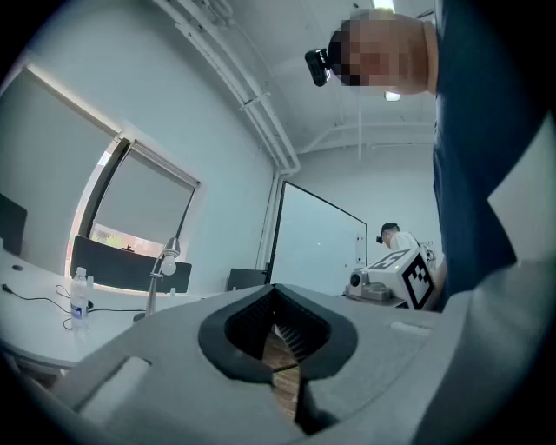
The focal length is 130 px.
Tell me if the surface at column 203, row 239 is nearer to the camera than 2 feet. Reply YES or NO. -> NO
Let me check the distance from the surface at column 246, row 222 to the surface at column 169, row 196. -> around 3.0 feet
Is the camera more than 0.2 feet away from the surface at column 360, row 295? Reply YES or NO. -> YES
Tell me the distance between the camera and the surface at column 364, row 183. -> around 6.3 feet
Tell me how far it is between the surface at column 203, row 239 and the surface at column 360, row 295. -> around 4.1 feet
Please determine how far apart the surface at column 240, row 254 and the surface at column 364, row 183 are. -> around 7.3 feet
